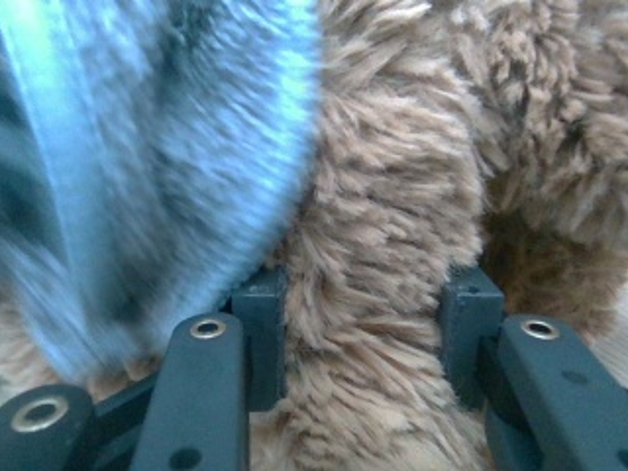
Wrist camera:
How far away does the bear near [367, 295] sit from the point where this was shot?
It's 3.2 inches away.
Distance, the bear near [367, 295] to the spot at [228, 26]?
About 2.1 inches.
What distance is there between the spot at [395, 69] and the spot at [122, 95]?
It comes to 1.8 inches.
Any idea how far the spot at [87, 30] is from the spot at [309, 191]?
The distance is about 1.7 inches.
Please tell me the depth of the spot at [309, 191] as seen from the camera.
The camera is 3.1 inches from the spot at [309, 191].
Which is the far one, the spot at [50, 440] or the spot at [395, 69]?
The spot at [395, 69], it's more distant.
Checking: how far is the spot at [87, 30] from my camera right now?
Roughly 2.4 inches from the viewpoint.
